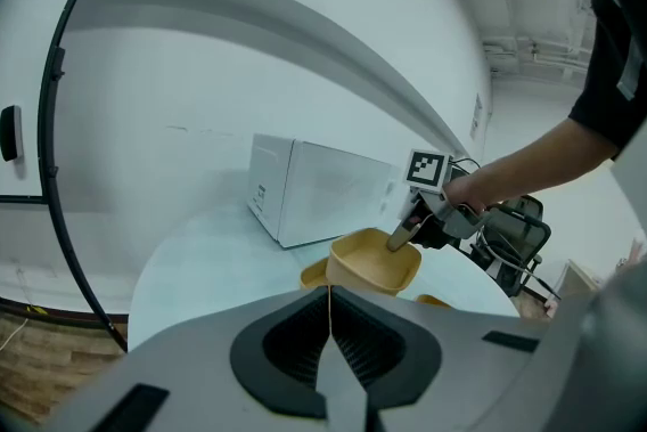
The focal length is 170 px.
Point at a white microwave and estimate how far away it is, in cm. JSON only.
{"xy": [309, 193], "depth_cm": 37.5}
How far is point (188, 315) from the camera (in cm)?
18.4
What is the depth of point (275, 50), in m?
0.530
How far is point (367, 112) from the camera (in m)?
0.889
